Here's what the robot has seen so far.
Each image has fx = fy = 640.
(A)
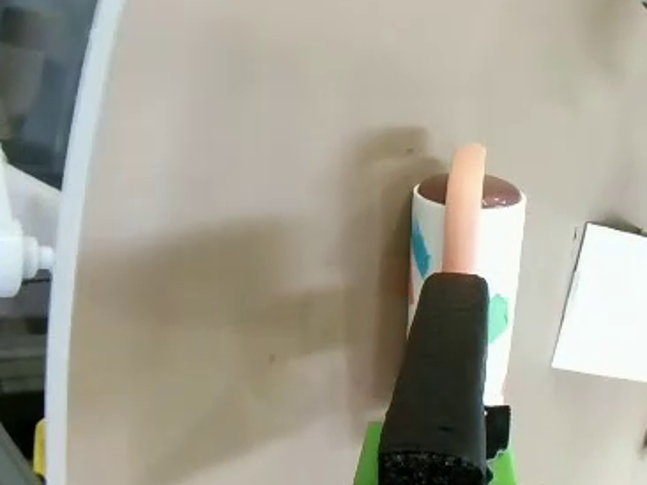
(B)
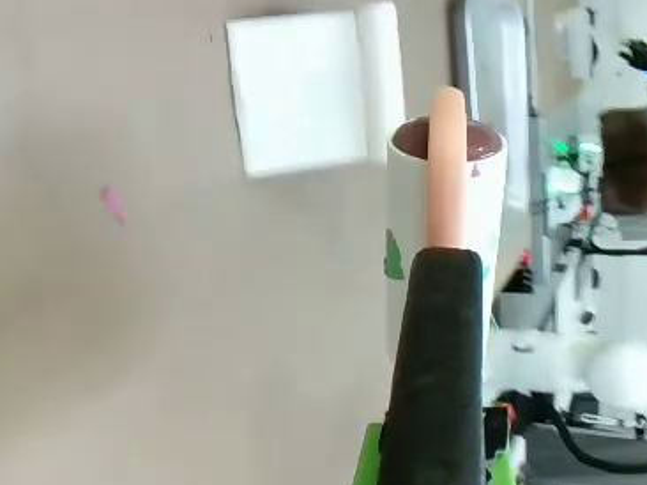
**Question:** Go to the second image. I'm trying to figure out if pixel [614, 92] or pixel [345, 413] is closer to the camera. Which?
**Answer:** Pixel [345, 413].

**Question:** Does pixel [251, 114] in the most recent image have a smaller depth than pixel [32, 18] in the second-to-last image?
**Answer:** Yes.

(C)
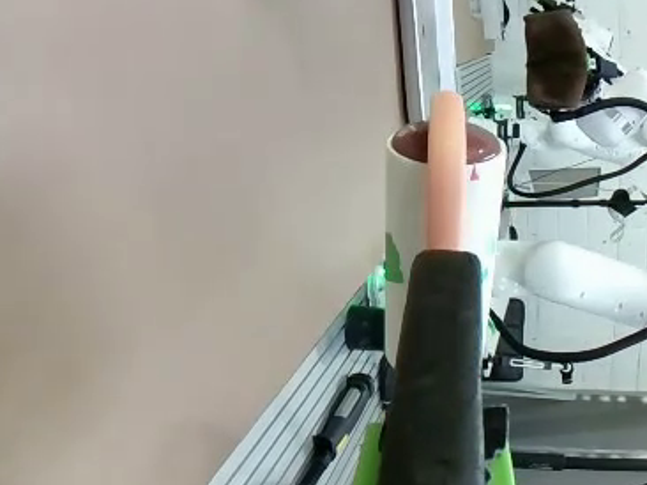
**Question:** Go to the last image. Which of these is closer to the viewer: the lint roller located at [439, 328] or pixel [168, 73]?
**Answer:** The lint roller located at [439, 328].

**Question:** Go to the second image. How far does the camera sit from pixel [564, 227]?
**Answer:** 2448 mm.

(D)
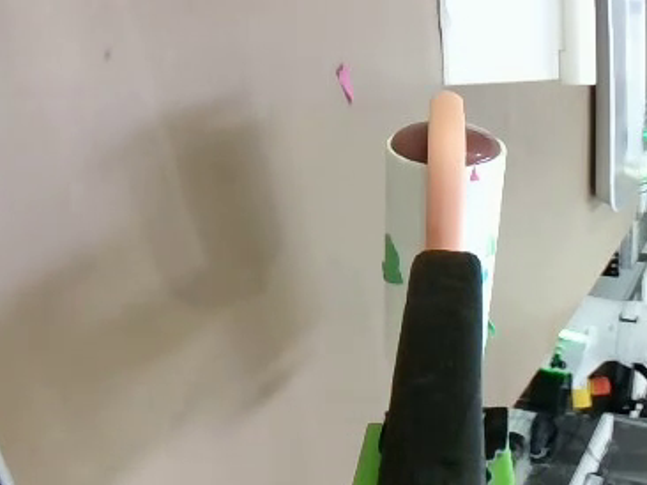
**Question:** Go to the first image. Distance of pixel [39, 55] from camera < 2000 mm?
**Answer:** Yes.

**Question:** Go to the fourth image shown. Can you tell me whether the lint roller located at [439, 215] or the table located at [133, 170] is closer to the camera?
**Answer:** The lint roller.

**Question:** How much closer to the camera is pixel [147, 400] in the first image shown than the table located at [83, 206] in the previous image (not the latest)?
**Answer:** 129 mm.

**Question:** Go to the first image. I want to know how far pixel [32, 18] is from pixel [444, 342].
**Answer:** 847 mm.

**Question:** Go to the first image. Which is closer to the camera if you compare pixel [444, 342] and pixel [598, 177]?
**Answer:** Pixel [444, 342].

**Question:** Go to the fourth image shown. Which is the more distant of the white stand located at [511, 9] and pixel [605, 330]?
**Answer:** Pixel [605, 330].

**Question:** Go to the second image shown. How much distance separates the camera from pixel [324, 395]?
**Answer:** 535 mm.

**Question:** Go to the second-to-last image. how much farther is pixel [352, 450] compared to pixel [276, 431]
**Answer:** 224 mm.

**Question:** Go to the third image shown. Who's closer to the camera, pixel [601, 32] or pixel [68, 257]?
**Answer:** Pixel [68, 257].

